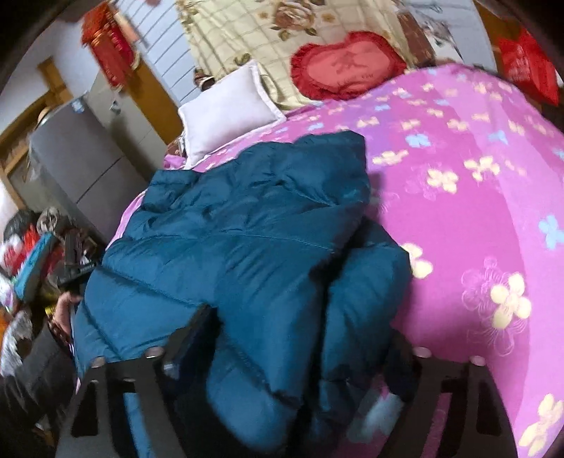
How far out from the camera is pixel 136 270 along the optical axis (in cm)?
15.0

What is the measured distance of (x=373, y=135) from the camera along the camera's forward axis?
0.28 meters

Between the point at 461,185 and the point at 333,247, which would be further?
the point at 461,185

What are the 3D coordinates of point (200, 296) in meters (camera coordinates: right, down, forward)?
(-0.048, 0.027, 0.115)

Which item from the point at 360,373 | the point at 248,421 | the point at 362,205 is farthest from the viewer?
the point at 362,205

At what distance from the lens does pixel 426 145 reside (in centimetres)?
20.8

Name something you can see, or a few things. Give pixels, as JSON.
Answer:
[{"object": "grey cabinet", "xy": [81, 159]}]

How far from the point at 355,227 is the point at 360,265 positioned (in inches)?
1.16

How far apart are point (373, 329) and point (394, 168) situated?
19.2cm

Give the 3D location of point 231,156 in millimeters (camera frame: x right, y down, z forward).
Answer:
(-143, -254, 545)

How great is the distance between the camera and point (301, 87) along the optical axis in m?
0.71

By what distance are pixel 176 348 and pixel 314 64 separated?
969 millimetres

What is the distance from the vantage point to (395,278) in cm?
10.1

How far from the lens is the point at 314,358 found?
80 mm

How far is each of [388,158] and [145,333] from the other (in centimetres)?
29.0

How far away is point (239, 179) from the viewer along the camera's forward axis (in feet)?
0.64

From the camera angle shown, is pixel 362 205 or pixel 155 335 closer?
pixel 155 335

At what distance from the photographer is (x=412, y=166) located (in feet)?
0.64
